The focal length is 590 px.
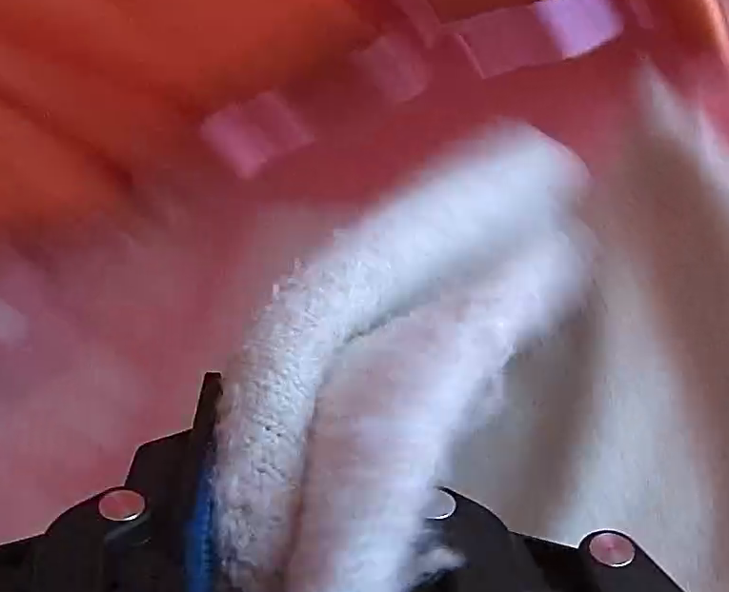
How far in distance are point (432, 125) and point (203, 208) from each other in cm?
23.0

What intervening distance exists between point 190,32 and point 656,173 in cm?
36.1

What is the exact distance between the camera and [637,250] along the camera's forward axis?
0.23 m

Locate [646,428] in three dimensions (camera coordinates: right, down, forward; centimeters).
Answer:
(10.1, 4.8, 18.7)

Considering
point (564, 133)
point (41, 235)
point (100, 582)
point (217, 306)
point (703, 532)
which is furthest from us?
point (41, 235)

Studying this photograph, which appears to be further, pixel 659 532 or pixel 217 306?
pixel 217 306

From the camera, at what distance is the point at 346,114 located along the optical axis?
431 millimetres

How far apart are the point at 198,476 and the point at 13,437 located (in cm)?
52.6

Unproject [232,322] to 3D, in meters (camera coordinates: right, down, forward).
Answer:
(-0.085, 0.018, 0.377)

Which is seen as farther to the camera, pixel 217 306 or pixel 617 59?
pixel 217 306

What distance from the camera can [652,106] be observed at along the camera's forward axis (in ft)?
0.84

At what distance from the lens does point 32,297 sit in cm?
58.9

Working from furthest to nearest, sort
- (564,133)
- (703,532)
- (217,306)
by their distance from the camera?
1. (217,306)
2. (564,133)
3. (703,532)

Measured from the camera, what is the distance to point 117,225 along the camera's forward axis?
60.7 cm

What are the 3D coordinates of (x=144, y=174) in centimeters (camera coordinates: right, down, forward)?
(-22.7, -12.5, 57.0)

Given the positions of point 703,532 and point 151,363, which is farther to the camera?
point 151,363

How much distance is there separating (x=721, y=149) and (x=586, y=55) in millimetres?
118

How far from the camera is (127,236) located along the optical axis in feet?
1.89

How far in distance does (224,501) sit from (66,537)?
0.03 meters

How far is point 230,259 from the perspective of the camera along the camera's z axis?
0.42m

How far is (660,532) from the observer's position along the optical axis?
0.542 feet

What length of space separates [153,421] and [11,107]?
330mm

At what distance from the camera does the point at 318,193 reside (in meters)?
0.40
